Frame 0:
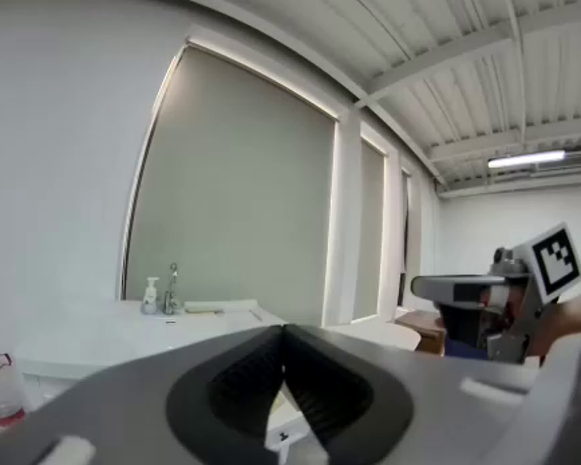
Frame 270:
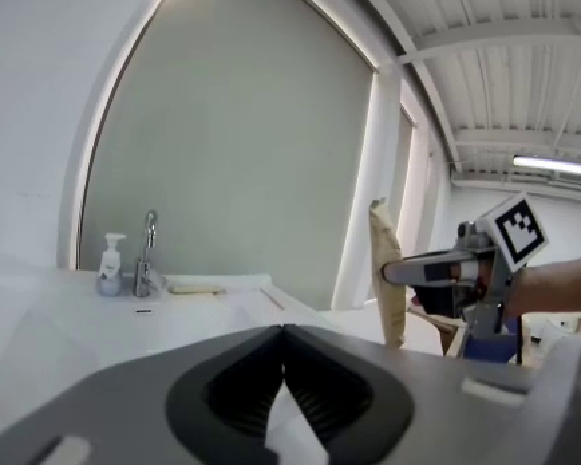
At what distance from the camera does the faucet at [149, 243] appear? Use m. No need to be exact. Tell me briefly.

Approximately 0.4 m.

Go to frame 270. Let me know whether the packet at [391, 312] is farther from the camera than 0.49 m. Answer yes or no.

no

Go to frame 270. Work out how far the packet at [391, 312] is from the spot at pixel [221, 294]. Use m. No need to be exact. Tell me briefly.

Straight line: 0.6 m.

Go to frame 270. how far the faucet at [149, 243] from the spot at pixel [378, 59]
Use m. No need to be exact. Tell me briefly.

roughly 2.1 m

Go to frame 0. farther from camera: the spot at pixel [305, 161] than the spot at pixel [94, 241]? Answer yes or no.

yes

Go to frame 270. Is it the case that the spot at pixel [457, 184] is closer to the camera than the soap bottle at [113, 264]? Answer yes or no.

no

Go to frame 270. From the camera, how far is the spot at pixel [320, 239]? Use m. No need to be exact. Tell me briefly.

Close to 1.3 m.

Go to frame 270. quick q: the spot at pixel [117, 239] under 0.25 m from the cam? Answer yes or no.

no

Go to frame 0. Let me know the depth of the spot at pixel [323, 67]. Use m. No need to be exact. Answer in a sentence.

The camera is 1.5 m from the spot at pixel [323, 67].

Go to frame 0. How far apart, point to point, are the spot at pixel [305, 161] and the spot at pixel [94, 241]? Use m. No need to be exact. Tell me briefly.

approx 1.6 m

